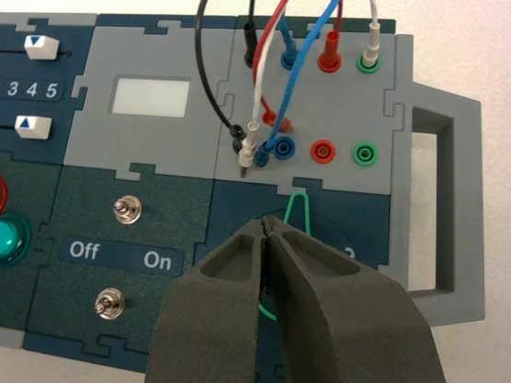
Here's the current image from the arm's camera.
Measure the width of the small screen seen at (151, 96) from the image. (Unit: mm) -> 25 mm.
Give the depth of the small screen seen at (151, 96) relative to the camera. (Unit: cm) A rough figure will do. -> 25 cm.
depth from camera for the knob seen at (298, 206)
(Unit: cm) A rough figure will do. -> 22 cm.
